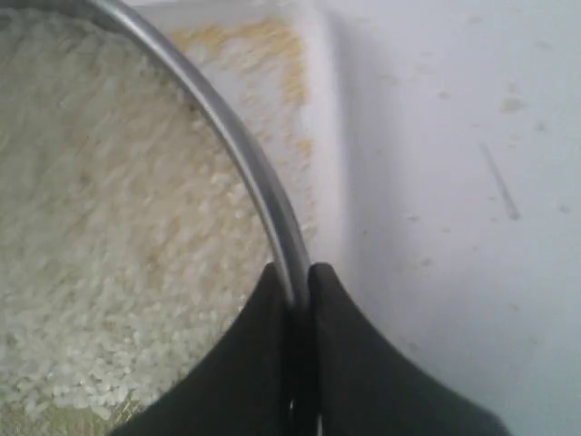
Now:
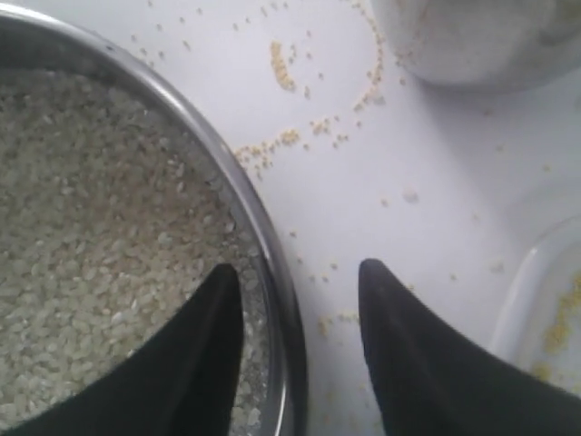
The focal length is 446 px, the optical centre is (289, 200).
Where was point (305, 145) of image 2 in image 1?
out of view
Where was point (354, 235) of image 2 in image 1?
out of view
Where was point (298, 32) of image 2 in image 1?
out of view
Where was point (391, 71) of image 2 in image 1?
out of view
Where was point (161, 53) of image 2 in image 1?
out of view
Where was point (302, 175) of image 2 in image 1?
out of view
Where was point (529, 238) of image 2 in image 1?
out of view
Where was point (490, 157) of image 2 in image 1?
out of view
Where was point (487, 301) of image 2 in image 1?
out of view
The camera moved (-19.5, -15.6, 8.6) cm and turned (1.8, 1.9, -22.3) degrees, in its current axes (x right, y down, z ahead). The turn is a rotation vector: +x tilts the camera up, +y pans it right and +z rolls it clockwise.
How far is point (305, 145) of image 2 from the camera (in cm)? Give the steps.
Match in image 1: out of view, so can't triangulate
Estimated depth ~ 15.0 cm
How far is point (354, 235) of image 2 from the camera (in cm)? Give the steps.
Match in image 1: out of view, so can't triangulate
Estimated depth ~ 14.4 cm
